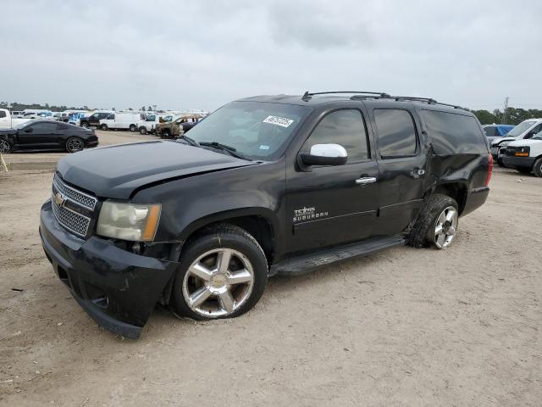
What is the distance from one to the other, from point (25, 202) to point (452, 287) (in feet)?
21.8

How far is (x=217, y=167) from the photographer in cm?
330

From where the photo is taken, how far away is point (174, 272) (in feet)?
9.84

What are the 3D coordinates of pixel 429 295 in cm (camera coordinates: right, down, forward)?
(148, 86, 410)

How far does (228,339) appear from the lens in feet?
10.4

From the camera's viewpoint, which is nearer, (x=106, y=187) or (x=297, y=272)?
(x=106, y=187)

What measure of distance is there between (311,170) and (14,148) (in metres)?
15.7

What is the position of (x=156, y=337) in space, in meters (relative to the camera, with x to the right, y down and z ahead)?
(-0.83, 0.96, 3.16)

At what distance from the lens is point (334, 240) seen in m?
4.10

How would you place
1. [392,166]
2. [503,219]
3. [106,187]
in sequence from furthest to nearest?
[503,219] > [392,166] > [106,187]

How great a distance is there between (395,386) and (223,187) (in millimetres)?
1734

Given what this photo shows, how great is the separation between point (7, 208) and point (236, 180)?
17.1ft

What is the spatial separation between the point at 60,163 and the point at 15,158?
12561mm

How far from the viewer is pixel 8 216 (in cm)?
624

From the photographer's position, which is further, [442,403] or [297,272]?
[297,272]

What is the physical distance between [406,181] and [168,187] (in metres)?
2.70

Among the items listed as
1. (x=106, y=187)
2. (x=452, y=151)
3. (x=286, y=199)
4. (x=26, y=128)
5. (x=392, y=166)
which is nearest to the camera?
(x=106, y=187)

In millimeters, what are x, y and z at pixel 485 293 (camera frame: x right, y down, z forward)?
(2051, 862, 4203)

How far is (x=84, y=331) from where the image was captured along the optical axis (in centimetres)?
319

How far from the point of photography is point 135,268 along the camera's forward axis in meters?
2.83

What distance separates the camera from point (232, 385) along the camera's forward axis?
2664mm

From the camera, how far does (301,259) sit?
3.90 m

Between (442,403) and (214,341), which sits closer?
(442,403)
